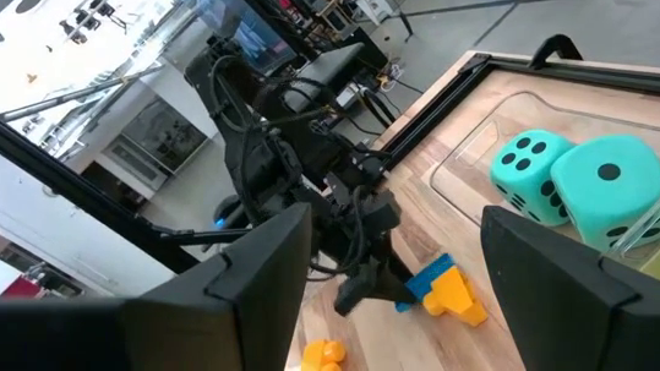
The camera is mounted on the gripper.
> How far must the arm move sideways so the gripper is aligned with the small blue brick at (418, 284)? Give it in metres. Roughly is fine. Tell me briefly.
Roughly 0.06 m right for the small blue brick at (418, 284).
> If we only count the gripper's forward direction, how far is the small blue brick at (418, 284) from the fingertips? Give it in metres. Roughly is fine. Tell me briefly.
Looks like 0.32 m.
> In the gripper's frame, where vertically is the small blue brick at (418, 284) compared with the gripper's line of pointing? Give it in metres. Roughly is fine. Tell me briefly.
A correction of 0.28 m down.
